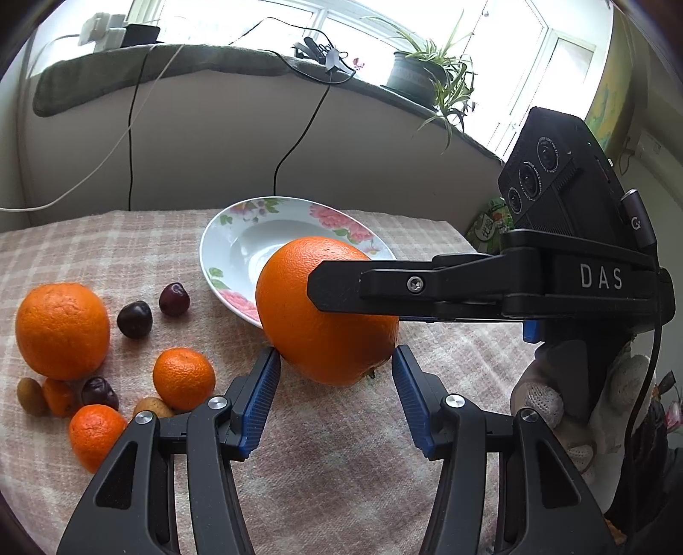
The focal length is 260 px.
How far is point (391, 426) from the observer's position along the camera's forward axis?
162 mm

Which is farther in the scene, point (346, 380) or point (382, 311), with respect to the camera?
point (346, 380)

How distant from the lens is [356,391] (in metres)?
0.18

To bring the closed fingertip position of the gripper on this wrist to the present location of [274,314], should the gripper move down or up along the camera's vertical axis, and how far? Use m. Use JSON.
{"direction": "up", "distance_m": 0.022}

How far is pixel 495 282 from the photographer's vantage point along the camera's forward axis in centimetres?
5.6

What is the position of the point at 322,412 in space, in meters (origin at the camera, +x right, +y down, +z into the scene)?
(-0.009, 0.084, 0.157)

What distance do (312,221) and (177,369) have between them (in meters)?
0.20

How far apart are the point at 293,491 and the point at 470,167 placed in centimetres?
75.5

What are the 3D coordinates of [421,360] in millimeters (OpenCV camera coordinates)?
(76, 68, 219)

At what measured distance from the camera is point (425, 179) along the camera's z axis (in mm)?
563

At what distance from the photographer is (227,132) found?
31.4 cm

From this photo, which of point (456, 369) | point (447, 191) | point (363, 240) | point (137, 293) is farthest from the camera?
point (447, 191)

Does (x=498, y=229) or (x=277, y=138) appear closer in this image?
(x=277, y=138)

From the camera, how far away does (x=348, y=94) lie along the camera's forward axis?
34.9 centimetres

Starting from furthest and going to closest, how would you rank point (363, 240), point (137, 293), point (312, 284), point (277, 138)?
point (277, 138)
point (363, 240)
point (137, 293)
point (312, 284)

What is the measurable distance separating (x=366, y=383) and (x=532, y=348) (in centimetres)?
27.8

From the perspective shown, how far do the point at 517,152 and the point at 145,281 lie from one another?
0.28 m

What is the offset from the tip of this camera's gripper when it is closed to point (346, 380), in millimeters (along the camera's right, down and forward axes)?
(5, 7, -21)

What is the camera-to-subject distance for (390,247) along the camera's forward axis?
34.1 centimetres

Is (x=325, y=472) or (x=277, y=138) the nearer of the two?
(x=325, y=472)

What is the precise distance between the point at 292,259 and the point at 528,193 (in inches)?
5.23

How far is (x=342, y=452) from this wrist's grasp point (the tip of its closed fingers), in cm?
7.0

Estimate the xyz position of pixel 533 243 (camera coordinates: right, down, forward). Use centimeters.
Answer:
(4.5, -0.9, 4.7)

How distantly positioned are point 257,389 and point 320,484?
0.09 m

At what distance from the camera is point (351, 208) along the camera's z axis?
0.53m

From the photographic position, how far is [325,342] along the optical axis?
99 millimetres

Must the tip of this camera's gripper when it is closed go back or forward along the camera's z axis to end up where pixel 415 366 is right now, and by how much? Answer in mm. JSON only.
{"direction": "back", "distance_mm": 32}
